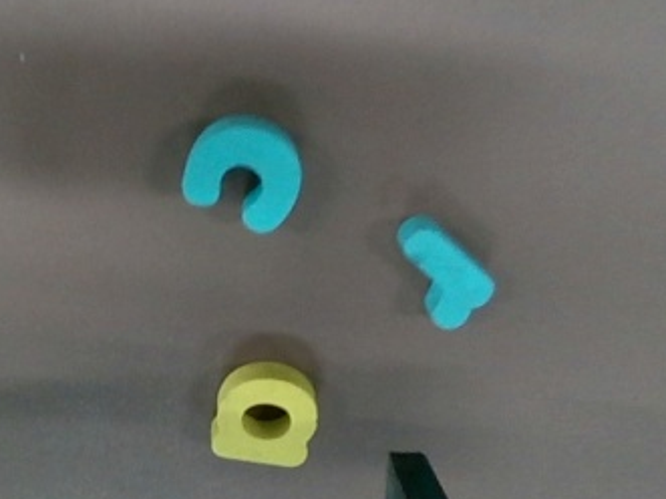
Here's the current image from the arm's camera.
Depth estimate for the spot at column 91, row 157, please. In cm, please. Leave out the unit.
16.2
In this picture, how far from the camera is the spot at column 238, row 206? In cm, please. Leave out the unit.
17.2
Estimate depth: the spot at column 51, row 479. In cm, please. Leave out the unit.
19.8
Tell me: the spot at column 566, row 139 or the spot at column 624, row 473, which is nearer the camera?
spot at column 566, row 139
